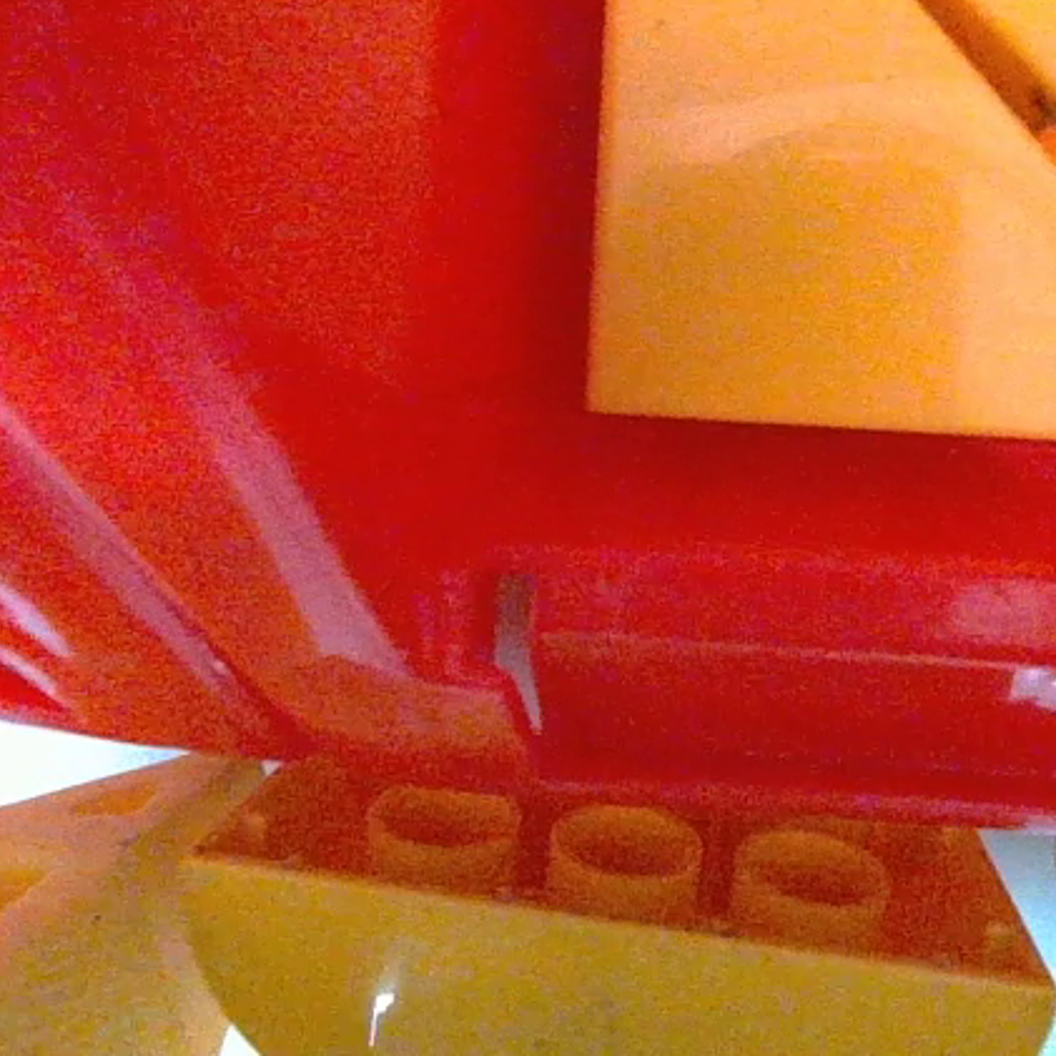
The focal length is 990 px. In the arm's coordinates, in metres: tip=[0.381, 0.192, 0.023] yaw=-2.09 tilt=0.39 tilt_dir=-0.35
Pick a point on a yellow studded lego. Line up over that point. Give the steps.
Yellow studded lego: pixel (610, 956)
Where the gripper would land: (669, 806)
Offset right in the picture ~ -0.002 m
Offset up in the picture ~ 0.001 m
Picture right, in the arm's axes = (cos(yaw), sin(yaw)) = (cos(-2.09), sin(-2.09)) = (-0.496, -0.868)
Picture up, in the arm's axes = (-sin(yaw), cos(yaw)) = (0.868, -0.496)
Move = offset right * picture right + offset up * picture up = -0.002 * (-0.496, -0.868) + 0.001 * (0.868, -0.496) = (0.002, 0.001) m
New position = tip + move = (0.381, 0.192) + (0.002, 0.001) = (0.383, 0.193) m
Length of the move = sqrt(0.002**2 + 0.001**2) = 0.002 m
Lined up before moving (within 0.02 m)? 0.002 < 0.02, so yes
